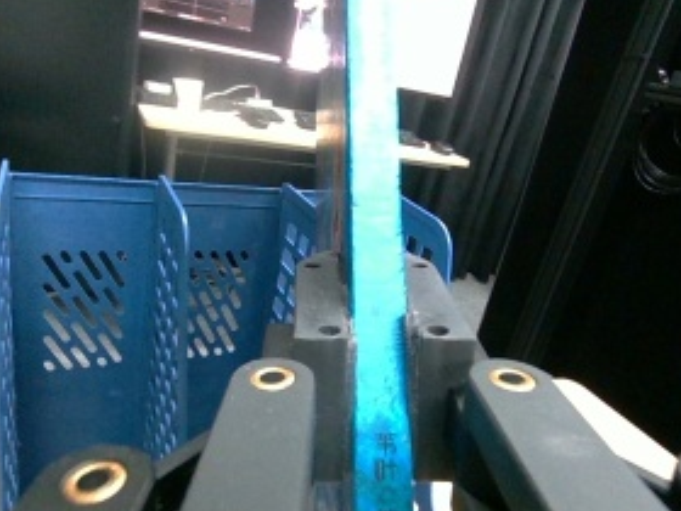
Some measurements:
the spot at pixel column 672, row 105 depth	4.5 feet.
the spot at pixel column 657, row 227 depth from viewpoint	4.8 feet.
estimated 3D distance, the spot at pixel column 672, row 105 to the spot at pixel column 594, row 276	1.6 feet.
